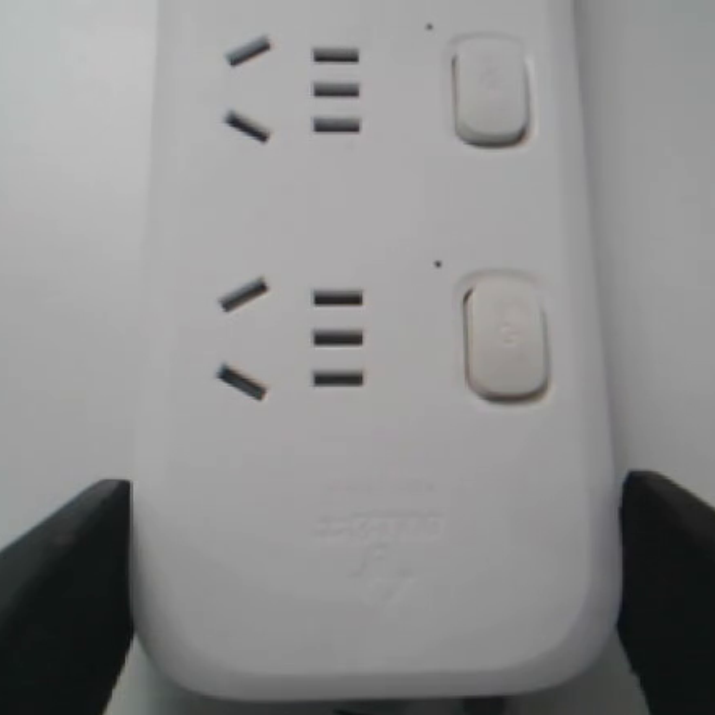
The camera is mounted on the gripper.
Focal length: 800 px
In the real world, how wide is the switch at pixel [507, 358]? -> 0.4 inches
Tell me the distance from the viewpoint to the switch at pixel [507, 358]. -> 4.2 inches
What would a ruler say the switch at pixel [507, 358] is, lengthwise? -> 0.7 inches
